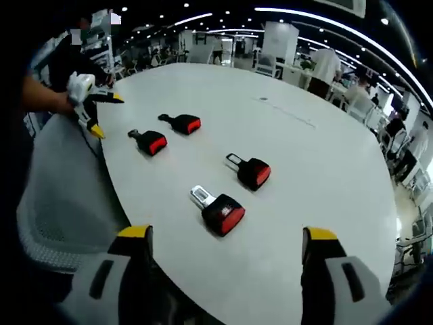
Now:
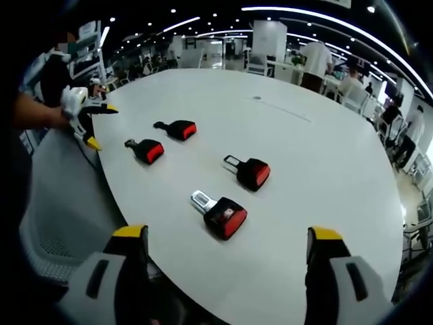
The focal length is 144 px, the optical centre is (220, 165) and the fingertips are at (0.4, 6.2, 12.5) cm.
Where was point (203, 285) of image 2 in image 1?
[199, 279]
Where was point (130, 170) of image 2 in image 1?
[131, 160]
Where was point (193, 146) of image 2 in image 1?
[196, 141]
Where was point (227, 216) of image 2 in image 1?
[225, 213]
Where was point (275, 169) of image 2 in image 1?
[276, 170]
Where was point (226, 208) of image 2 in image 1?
[224, 205]
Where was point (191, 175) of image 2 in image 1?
[193, 170]
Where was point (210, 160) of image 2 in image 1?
[212, 157]
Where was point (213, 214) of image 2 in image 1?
[211, 210]
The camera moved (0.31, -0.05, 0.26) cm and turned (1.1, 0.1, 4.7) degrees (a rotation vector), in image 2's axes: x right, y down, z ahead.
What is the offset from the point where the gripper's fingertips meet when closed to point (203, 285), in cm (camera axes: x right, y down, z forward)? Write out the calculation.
Match in image 1: (199, 279)
Lens distortion: too large to triangulate
Depth by eye ≈ 13.6 cm
Right of the camera ≈ -2.3 cm
Down from the camera ≈ 15.4 cm
Offset = (right, down, depth) − fingertips = (-2.3, 15.4, 13.6) − (0.4, 6.2, 12.5) = (-2.7, 9.2, 1.1) cm
If I closed now, would that point be between the fingertips? no
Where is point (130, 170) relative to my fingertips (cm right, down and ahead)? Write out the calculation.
Match in image 1: (131, 160)
Lens distortion: too large to triangulate
Depth by eye ≈ 27.5 cm
Right of the camera ≈ -20.3 cm
Down from the camera ≈ 1.0 cm
Offset = (right, down, depth) − fingertips = (-20.3, 1.0, 27.5) − (0.4, 6.2, 12.5) = (-20.7, -5.2, 15.0) cm
If I closed now, would that point be between the fingertips? no
